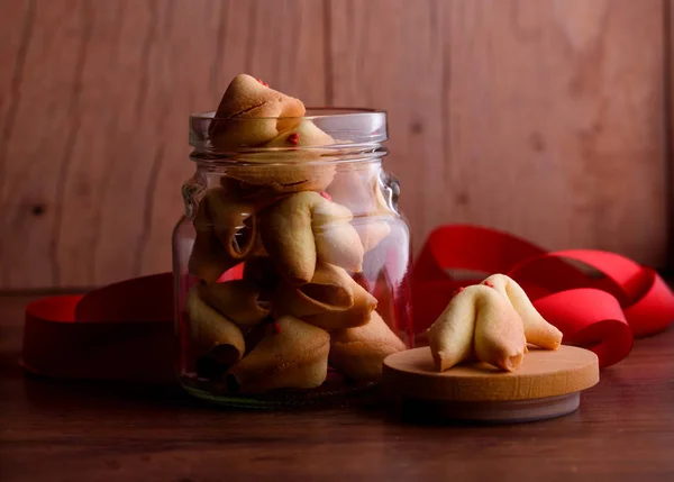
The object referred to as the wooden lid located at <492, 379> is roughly 84 mm long.
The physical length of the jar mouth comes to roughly 82 mm.
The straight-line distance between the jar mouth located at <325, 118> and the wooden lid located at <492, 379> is 132 mm.
